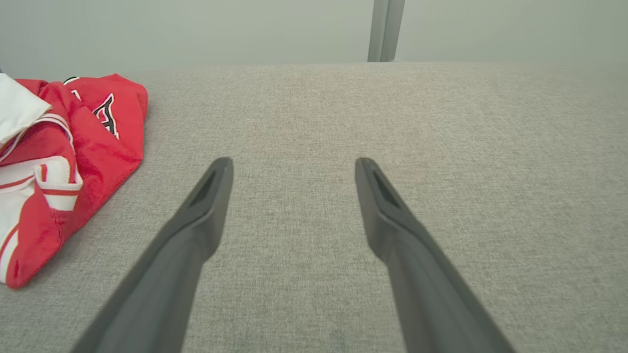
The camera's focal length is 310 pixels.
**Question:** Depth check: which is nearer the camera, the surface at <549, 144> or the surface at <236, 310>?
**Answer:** The surface at <236, 310> is closer to the camera.

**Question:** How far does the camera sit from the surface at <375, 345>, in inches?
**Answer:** 6.5 inches.

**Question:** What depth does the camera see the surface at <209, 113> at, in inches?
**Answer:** Looks like 12.2 inches.

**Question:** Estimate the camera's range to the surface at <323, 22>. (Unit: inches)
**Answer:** It's about 26.9 inches away.

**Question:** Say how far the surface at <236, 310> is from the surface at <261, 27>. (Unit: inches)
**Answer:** Close to 26.2 inches.

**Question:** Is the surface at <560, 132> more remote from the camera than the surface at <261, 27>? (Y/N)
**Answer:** N

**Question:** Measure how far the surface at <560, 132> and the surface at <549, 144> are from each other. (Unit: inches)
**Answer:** 1.1 inches

